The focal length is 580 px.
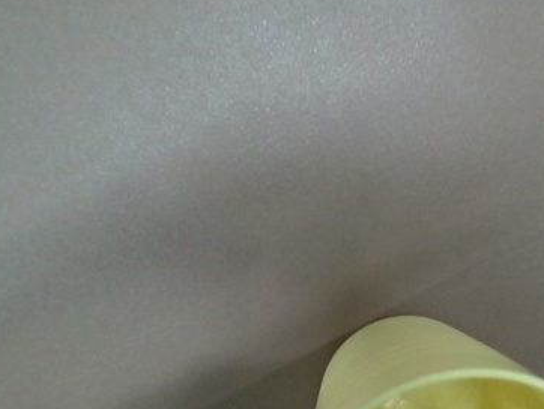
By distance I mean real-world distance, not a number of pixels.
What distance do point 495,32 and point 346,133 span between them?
0.058 m

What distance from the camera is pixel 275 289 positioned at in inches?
7.55

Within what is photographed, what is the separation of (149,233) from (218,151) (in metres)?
0.034

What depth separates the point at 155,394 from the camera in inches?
7.72

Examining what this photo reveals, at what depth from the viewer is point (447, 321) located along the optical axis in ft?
0.630

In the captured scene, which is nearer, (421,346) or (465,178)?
(421,346)

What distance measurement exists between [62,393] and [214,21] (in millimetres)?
128

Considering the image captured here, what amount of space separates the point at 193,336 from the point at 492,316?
0.101 metres

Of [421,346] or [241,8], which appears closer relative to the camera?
[421,346]

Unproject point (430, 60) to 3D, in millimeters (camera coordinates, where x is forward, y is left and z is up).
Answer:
(183, -51, 46)

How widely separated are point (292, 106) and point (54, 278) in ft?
0.304

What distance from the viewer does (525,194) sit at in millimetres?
187

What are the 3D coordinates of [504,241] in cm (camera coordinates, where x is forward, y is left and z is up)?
(18.9, -7.8, -1.2)

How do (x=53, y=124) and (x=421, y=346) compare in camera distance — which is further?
(x=53, y=124)

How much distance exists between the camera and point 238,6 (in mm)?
183

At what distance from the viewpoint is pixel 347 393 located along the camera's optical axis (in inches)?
5.44

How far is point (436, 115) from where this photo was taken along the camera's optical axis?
0.185 meters

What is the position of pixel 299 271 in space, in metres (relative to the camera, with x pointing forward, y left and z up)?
(0.191, -0.009, -0.022)

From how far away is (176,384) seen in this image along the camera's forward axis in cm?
19.6

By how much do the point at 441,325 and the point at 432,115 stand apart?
69 millimetres

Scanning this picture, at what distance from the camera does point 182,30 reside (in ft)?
0.605
